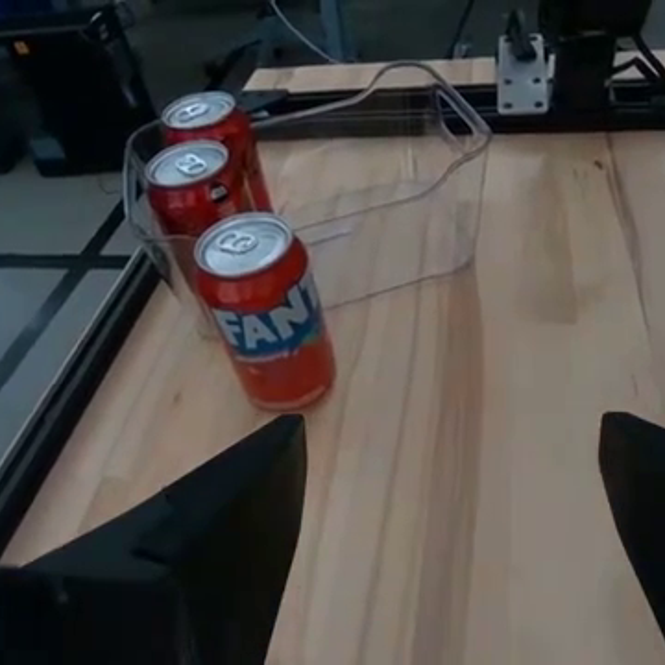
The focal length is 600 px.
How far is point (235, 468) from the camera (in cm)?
8.2
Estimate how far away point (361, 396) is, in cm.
40.5
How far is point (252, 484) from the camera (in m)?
0.077
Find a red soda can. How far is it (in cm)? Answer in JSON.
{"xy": [196, 193], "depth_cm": 37.9}
